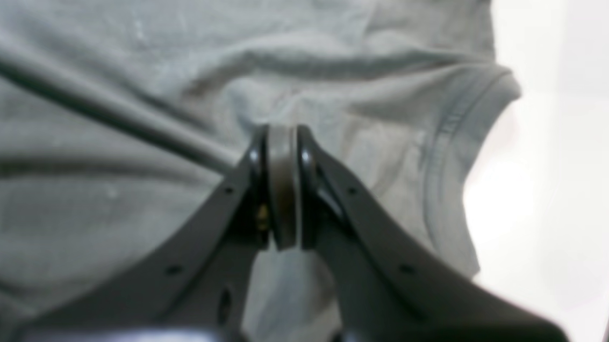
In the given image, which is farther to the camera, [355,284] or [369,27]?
[369,27]

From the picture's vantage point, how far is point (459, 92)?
0.19 metres

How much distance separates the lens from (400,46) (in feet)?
0.63

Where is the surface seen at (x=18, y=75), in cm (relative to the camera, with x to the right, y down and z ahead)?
(-14.4, -4.8, 14.0)

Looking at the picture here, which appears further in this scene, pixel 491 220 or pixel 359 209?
pixel 491 220

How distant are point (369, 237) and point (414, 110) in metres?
0.14

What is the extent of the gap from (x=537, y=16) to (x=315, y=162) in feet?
0.83

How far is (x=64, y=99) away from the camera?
0.474 ft

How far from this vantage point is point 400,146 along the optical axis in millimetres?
180

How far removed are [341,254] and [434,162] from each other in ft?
0.41

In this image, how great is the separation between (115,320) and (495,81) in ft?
0.76

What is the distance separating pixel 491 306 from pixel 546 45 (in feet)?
0.87

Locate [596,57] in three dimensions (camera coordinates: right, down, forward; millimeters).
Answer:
(232, -90, 238)

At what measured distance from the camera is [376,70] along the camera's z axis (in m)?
0.19

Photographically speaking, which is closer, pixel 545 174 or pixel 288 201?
pixel 288 201

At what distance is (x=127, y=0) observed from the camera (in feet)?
0.53

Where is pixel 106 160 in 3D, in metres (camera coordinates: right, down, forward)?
(-0.101, -0.005, 0.145)

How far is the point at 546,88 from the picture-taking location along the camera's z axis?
0.732 feet

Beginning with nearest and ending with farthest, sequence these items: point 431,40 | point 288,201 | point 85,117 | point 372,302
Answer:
1. point 372,302
2. point 288,201
3. point 85,117
4. point 431,40

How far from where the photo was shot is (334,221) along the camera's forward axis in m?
0.08

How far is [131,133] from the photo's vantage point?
15.1cm

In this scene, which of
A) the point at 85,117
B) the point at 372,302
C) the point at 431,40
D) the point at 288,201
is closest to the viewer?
the point at 372,302

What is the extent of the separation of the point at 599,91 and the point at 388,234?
0.28m
